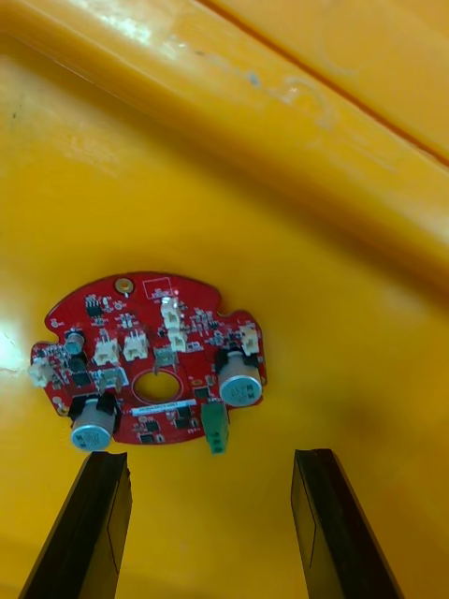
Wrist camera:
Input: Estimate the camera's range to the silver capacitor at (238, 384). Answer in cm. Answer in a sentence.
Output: The estimated depth of the silver capacitor at (238, 384) from the camera is 13.6 cm.
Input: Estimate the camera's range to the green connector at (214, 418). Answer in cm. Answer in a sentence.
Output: The estimated depth of the green connector at (214, 418) from the camera is 15.7 cm.
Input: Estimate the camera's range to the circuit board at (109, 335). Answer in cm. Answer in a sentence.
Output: The estimated depth of the circuit board at (109, 335) from the camera is 14.1 cm.
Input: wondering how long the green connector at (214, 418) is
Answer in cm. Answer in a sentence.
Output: Measured end to end, the green connector at (214, 418) is approximately 2.2 cm.
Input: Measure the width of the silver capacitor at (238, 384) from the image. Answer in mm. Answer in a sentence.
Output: The silver capacitor at (238, 384) measures 15 mm across.
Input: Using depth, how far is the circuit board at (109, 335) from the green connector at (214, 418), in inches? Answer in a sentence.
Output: As the crow flies, the circuit board at (109, 335) to the green connector at (214, 418) is 2.3 in.
